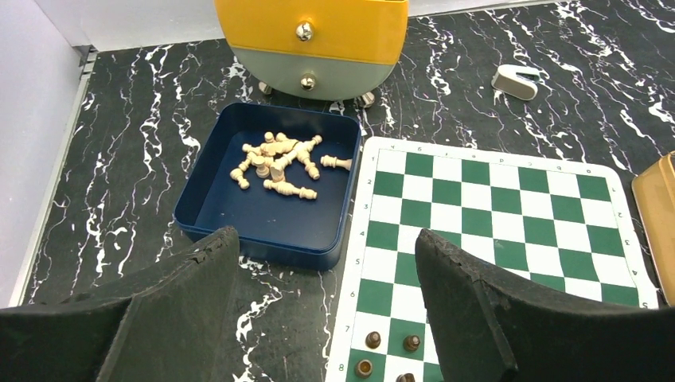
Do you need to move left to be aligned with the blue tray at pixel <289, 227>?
Yes.
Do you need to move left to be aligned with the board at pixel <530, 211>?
No.
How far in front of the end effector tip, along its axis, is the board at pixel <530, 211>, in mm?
172 mm.
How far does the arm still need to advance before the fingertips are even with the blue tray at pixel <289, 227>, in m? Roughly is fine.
0.15 m.
